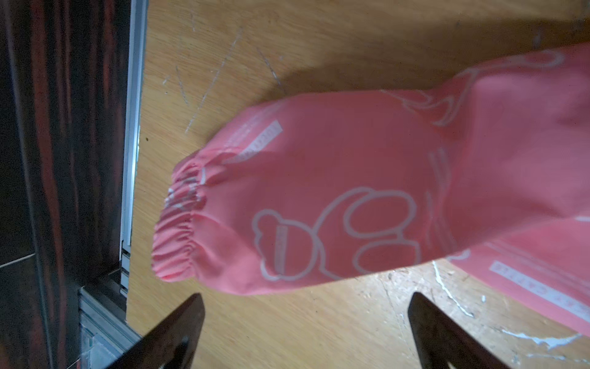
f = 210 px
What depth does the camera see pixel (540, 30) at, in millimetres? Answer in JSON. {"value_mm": 91}
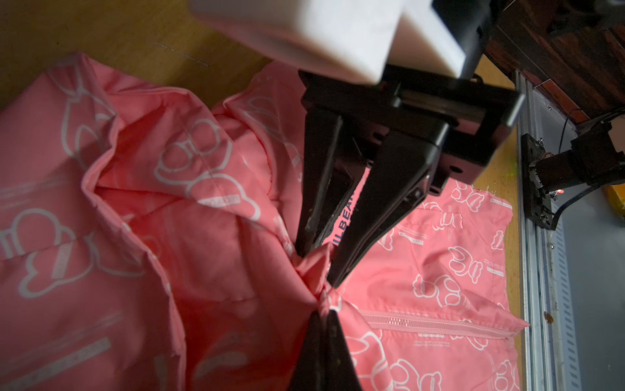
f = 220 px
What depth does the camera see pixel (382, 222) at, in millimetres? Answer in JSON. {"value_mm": 120}
